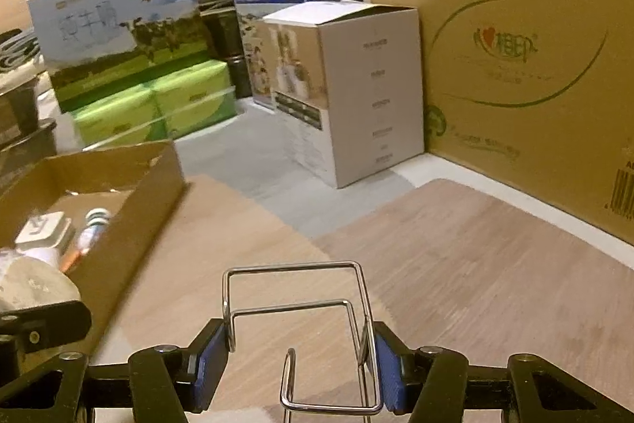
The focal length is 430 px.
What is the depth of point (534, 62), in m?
0.33
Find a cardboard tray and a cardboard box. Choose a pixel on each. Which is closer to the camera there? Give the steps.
Cardboard tray: at (88, 178), depth ≈ 53.5 cm
Cardboard box: at (344, 63), depth ≈ 40.2 cm
Depths: 40.2 < 53.5
Closer: cardboard box
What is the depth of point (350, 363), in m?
0.28
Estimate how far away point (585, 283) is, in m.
0.30
